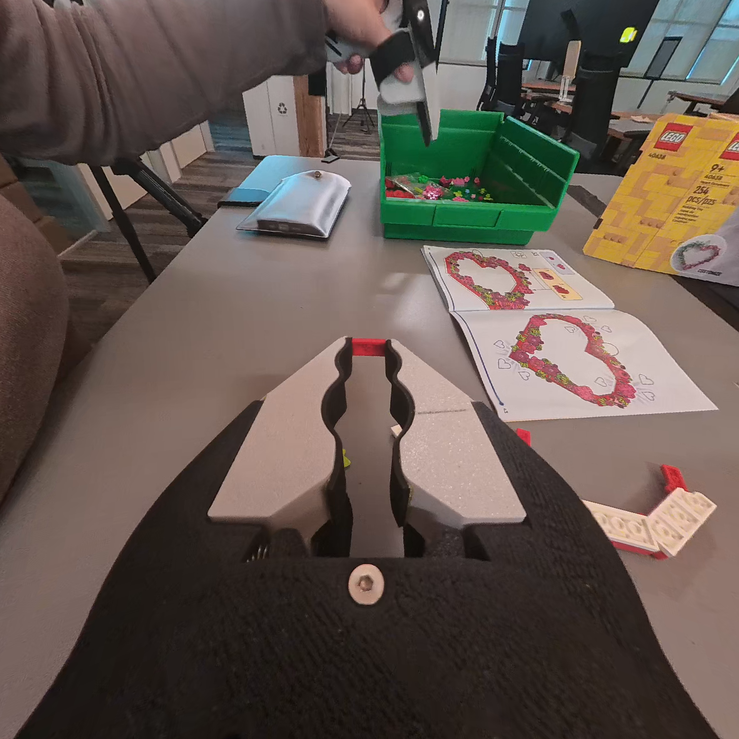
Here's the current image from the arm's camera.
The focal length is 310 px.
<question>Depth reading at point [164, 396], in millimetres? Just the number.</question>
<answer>210</answer>
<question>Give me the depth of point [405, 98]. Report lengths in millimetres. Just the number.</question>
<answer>338</answer>
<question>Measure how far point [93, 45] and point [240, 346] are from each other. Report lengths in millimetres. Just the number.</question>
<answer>292</answer>
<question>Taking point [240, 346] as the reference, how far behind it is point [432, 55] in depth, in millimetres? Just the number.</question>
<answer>63</answer>
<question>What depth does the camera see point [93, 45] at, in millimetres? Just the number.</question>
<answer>265</answer>
